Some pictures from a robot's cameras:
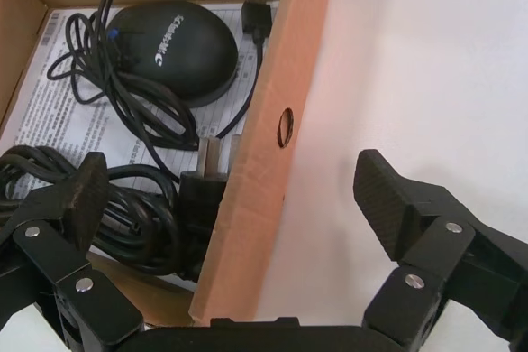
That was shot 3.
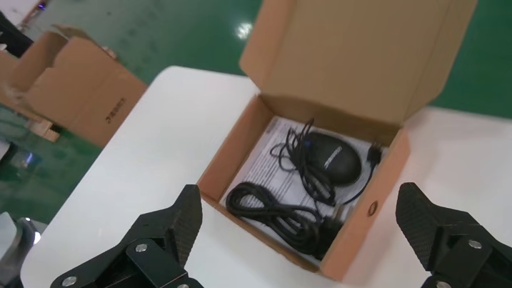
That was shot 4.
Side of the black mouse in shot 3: left.
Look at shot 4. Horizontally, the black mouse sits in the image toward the right.
